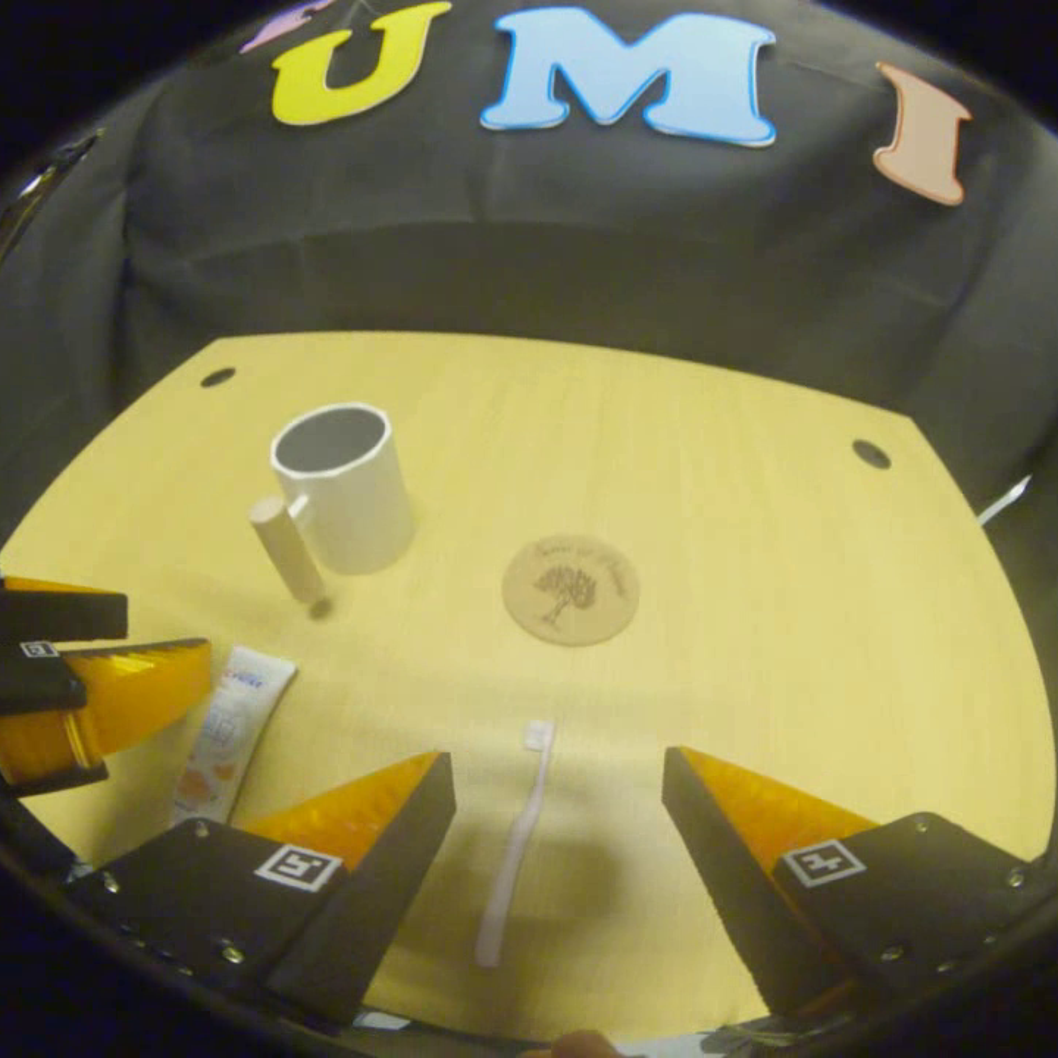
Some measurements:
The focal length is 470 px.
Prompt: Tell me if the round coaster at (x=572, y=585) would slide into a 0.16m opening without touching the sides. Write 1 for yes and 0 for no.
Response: 1

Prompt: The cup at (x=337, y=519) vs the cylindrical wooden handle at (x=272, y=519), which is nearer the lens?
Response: The cylindrical wooden handle

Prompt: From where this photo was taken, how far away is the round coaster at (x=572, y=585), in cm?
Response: 31.5cm

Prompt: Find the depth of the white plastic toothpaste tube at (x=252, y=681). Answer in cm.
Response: 22.7cm

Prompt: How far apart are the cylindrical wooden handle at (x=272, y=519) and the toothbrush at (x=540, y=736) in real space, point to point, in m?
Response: 0.190m

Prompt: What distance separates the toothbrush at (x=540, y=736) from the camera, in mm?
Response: 240mm

